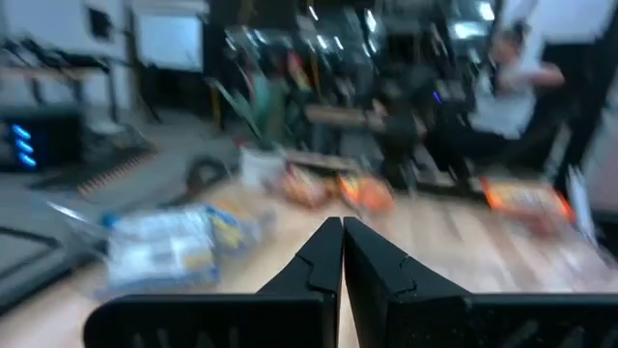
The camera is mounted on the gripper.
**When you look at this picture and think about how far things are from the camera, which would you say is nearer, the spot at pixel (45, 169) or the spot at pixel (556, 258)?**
spot at pixel (556, 258)

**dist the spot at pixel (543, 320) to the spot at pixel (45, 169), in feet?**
11.2

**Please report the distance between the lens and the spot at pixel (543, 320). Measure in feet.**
0.1

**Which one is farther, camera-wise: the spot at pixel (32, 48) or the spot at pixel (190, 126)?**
spot at pixel (190, 126)

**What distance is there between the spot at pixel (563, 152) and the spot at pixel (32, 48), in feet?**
11.9

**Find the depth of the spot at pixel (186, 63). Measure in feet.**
12.6

